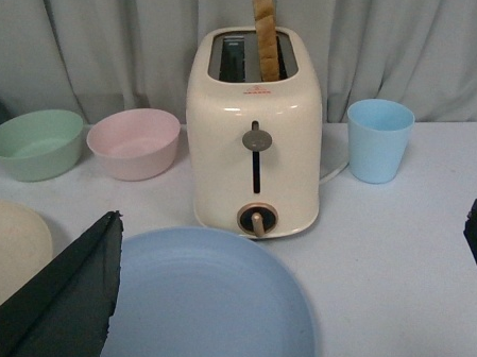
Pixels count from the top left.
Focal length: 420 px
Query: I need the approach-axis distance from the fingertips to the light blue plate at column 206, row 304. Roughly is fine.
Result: About 16 cm.
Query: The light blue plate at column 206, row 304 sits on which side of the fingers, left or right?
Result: Left.
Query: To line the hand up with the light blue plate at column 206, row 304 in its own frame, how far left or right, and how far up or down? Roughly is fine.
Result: 4 cm left / 26 cm down.
